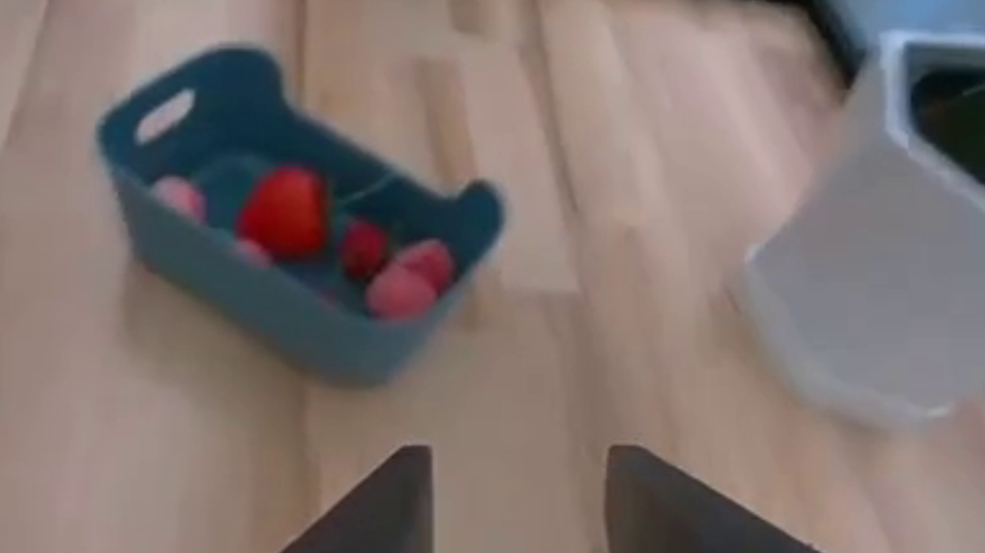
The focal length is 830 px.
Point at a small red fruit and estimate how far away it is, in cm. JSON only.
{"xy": [285, 211], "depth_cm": 35.6}
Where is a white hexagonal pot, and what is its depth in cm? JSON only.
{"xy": [909, 290], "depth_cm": 33.6}
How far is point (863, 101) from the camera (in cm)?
35.4
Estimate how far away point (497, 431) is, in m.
0.35
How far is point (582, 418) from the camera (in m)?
0.37
